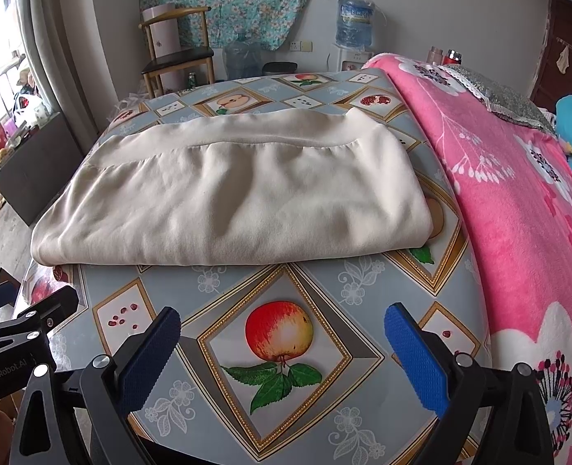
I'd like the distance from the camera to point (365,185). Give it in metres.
0.277m
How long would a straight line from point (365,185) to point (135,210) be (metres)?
0.265m
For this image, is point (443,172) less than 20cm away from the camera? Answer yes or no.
no
